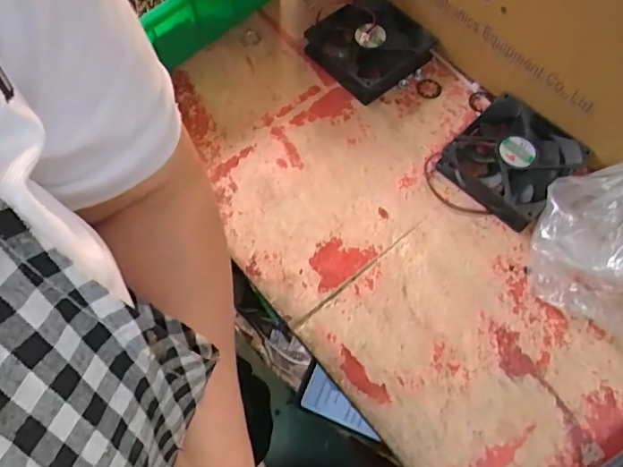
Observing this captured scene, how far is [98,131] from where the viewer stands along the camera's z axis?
190 millimetres

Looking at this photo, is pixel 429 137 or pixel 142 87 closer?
pixel 142 87

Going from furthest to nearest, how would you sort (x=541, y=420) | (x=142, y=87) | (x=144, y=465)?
(x=541, y=420), (x=142, y=87), (x=144, y=465)

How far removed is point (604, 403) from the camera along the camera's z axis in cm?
35.8

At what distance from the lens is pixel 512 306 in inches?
15.31

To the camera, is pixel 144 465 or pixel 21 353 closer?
pixel 21 353

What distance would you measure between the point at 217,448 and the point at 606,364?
0.933 feet

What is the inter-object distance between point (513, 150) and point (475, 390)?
198mm

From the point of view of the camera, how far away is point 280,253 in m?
0.408

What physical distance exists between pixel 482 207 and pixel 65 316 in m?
0.358

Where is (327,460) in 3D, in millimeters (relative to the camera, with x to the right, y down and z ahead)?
(31, 453, 1002)

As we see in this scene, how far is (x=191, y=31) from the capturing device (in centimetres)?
48.4

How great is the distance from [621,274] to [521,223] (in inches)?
3.19

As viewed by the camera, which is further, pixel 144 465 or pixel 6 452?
pixel 144 465

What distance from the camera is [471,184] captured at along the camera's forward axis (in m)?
0.421

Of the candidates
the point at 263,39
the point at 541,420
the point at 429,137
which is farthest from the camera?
the point at 263,39

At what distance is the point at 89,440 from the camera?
0.488 feet

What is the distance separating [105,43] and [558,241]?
1.085 ft

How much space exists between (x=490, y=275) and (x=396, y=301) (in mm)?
79

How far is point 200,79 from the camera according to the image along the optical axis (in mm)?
497

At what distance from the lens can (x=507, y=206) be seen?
0.406 metres

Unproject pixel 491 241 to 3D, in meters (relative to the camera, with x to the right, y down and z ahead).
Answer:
(0.148, 0.006, 0.412)

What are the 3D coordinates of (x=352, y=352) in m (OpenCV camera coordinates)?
(0.030, 0.089, 0.373)
